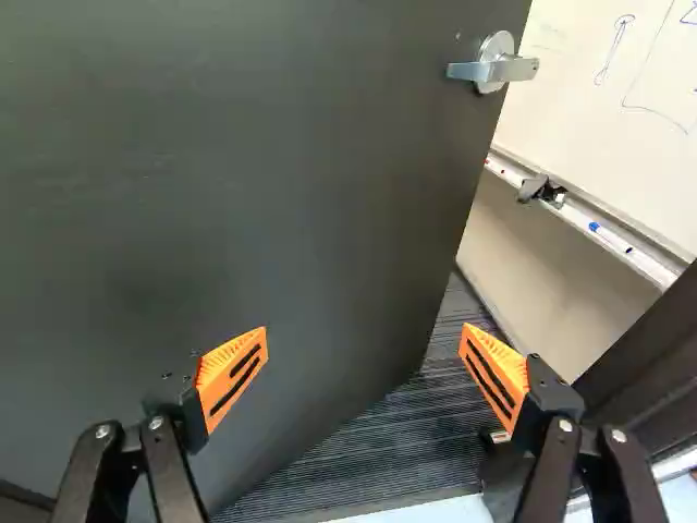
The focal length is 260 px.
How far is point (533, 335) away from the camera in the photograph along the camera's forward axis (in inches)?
41.85

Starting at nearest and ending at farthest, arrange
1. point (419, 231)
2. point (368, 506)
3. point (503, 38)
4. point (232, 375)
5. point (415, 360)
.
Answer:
1. point (232, 375)
2. point (503, 38)
3. point (419, 231)
4. point (368, 506)
5. point (415, 360)

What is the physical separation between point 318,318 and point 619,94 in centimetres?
87.1

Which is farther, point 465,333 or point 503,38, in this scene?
point 503,38

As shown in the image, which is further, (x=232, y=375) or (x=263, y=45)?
(x=263, y=45)

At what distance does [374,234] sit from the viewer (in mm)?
486

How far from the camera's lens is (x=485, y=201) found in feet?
4.604

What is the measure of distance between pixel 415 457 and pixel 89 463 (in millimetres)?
972

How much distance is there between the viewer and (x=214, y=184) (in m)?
0.300

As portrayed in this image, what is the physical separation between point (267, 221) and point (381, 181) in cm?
19.5

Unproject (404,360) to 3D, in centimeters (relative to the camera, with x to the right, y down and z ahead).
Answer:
(16.3, 30.8, 91.1)

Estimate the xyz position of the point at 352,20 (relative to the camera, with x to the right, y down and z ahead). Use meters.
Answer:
(-0.006, -0.278, 0.282)

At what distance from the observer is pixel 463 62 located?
38.4 centimetres

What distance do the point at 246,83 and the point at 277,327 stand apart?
0.367 meters

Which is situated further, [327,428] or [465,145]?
[327,428]

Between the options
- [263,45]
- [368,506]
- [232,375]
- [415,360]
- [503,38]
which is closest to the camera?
[232,375]

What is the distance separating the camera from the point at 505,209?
1.219 m

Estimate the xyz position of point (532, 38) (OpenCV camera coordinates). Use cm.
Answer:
(57.5, -77.3, 83.6)

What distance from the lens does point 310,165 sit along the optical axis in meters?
0.348

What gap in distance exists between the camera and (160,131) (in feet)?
0.818

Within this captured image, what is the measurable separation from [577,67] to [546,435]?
1.009 metres

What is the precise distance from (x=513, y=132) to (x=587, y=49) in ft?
1.016

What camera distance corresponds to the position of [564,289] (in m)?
0.919
